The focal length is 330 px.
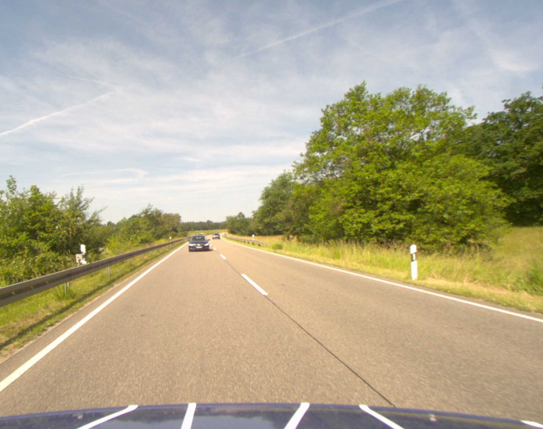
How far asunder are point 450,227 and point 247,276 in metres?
20.7

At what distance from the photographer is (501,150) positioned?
2423 inches

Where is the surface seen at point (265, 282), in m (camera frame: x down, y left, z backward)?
(2.24, 0.31, -11.03)

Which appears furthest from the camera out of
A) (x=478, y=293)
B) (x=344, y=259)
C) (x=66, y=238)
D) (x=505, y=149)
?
(x=505, y=149)

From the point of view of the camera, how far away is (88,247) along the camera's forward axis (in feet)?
55.5

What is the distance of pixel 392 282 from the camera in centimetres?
1115

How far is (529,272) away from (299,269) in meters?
7.32

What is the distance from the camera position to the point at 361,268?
1539 cm

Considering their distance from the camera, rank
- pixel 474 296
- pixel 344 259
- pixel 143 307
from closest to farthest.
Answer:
1. pixel 143 307
2. pixel 474 296
3. pixel 344 259

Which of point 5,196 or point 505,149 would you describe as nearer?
point 5,196

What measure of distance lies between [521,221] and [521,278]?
64.5m

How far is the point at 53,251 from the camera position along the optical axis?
52.5 feet

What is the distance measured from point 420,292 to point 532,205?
63.4 meters

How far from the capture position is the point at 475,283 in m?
11.1

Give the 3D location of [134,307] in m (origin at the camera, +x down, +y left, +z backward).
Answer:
(2.15, 3.18, -7.10)

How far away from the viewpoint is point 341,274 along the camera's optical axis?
13.5 metres

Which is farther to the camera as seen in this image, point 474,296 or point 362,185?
point 362,185

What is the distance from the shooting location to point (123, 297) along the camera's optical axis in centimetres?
835

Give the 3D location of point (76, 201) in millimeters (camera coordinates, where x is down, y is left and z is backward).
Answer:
(-771, 11094, -17039)

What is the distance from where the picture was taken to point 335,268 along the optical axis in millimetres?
15357

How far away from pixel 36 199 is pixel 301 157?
23245 millimetres

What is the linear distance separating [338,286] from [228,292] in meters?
3.34

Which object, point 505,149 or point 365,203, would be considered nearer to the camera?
point 365,203
